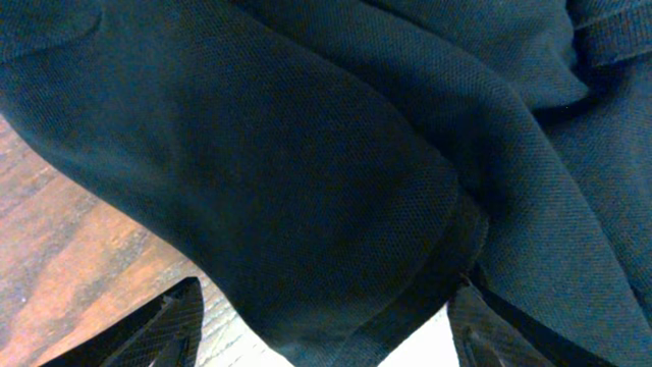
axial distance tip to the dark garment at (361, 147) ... 0.9 cm
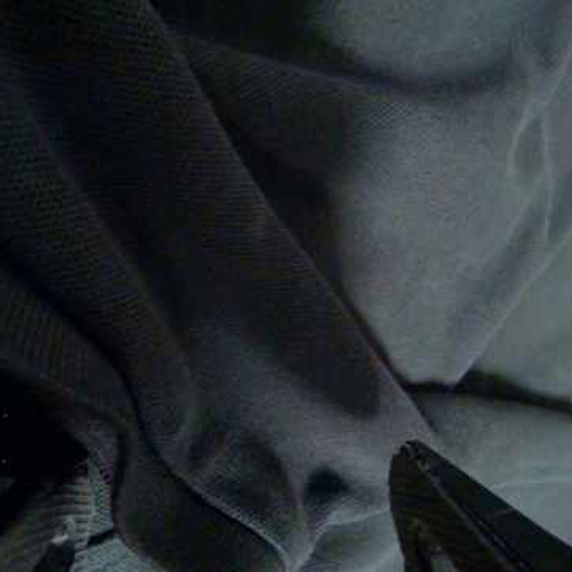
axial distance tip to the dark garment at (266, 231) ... 2.7 cm
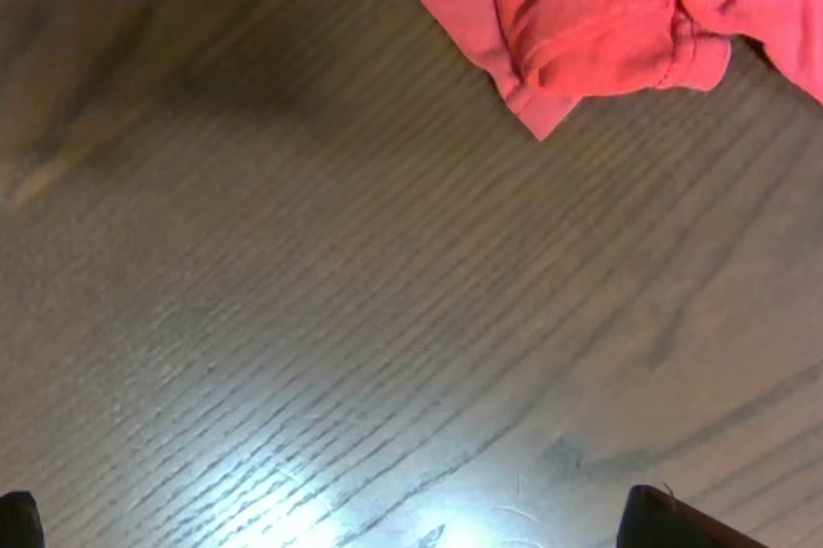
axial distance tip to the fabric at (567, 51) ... 13.2 cm
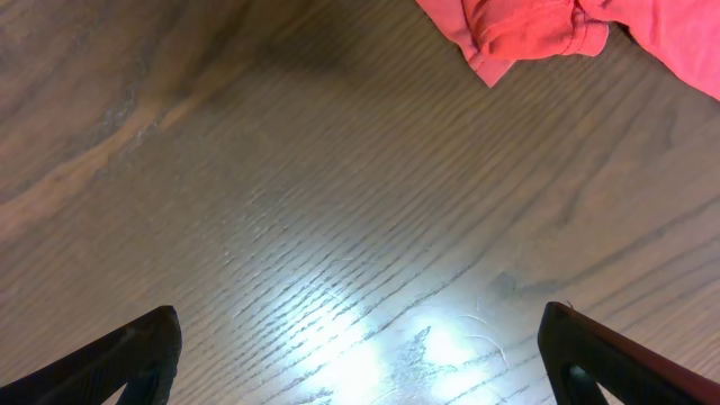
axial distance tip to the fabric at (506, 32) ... 13.2 cm
